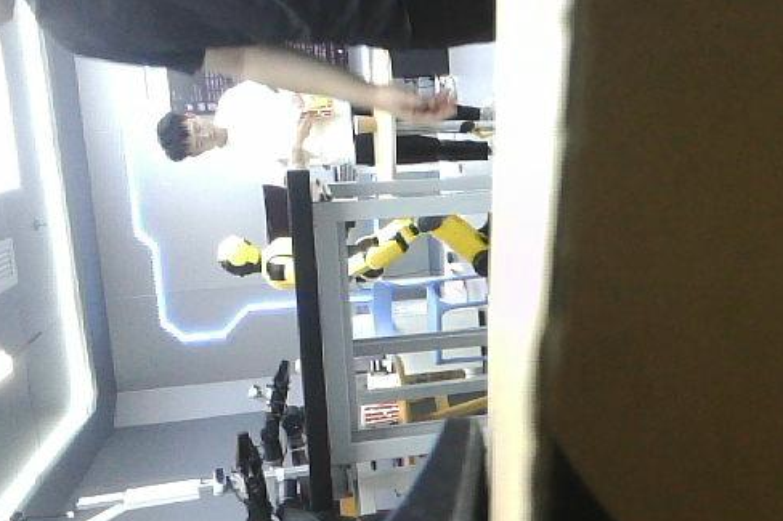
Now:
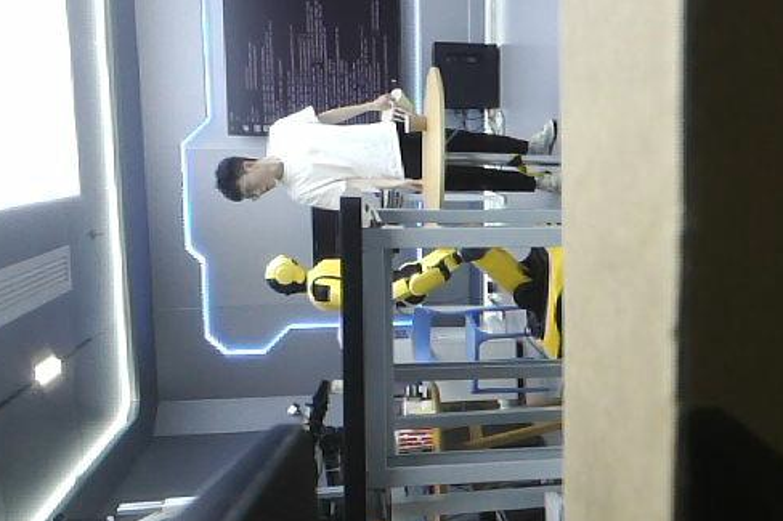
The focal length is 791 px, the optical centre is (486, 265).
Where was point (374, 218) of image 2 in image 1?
[325, 192]
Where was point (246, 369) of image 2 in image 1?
[206, 354]
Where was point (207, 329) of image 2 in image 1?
[163, 316]
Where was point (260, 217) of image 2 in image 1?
[210, 202]
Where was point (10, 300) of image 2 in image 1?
out of view
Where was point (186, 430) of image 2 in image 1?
[147, 420]
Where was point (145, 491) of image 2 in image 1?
[106, 483]
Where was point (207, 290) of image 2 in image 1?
[160, 277]
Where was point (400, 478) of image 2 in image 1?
[366, 452]
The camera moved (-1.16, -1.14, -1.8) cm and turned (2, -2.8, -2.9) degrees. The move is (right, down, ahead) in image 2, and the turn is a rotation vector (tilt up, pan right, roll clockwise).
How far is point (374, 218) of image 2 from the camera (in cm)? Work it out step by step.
Match in image 1: (325, 192)
Lens distortion: small
With the camera's turn undone = (325, 192) rotated by (-2, 2.8, 2.9) degrees = (368, 213)
Shift in x = 368 - 374 = -6 px, too small to triangulate
Depth by eye ~ 191.6 cm
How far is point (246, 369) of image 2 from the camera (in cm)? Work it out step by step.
Match in image 1: (206, 354)
Lens distortion: small
With the camera's turn undone = (206, 354) rotated by (-2, 2.8, 2.9) degrees = (243, 367)
Shift in x = 243 - 246 = -3 px, too small to triangulate
Depth by eye ~ 562.6 cm
